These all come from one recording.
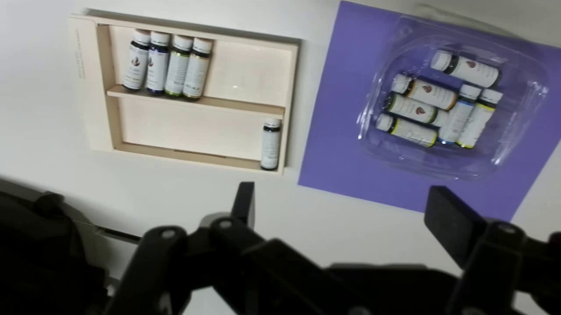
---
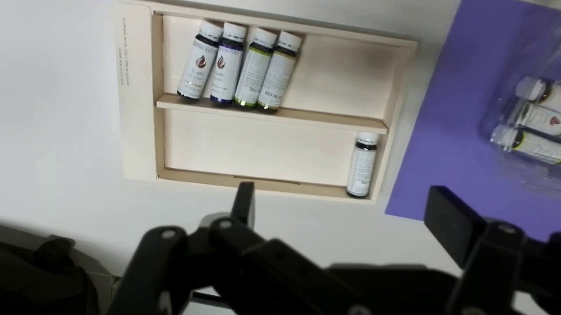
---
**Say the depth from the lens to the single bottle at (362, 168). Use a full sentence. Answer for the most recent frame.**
The single bottle at (362, 168) lies at roughly 362 mm from the camera.

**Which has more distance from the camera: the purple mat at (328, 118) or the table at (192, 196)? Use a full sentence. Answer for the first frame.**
Of the table at (192, 196) and the purple mat at (328, 118), the one with the larger depth is the table.

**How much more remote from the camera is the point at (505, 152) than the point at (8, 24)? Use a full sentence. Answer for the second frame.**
From the camera, the point at (505, 152) is more distant than the point at (8, 24) by 51 mm.

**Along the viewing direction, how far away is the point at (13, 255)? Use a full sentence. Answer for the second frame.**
Looking through the camera, the point at (13, 255) is about 395 mm away.

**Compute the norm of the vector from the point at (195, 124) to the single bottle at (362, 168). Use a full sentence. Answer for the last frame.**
From the point at (195, 124) to the single bottle at (362, 168) it is 194 mm.

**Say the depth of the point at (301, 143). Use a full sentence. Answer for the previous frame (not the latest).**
The camera's distance to the point at (301, 143) comes out to 472 mm.

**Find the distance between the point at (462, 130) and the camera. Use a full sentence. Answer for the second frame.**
From where the picture was taken, the point at (462, 130) is about 368 mm away.

